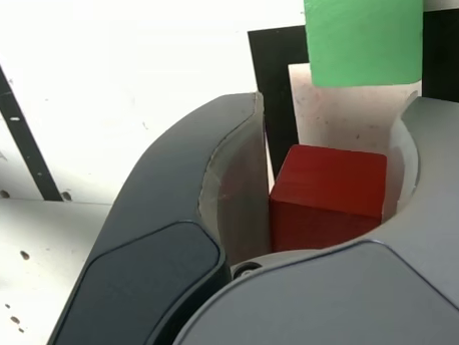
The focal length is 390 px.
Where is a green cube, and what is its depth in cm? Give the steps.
Position in the image: (364, 16)
Edges: (306, 31), (422, 24)
Span in the image = sqrt((422 - 306)^2 + (31 - 24)^2) = 116 px
Actual span ≈ 4.0 cm
Depth = focal length * actual span / span in the image = 390 * 4.0 / 116 = 13.4 cm
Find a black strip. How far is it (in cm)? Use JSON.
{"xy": [46, 182], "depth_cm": 28.8}
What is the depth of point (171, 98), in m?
0.222
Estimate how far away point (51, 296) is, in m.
0.361
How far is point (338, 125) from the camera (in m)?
0.200
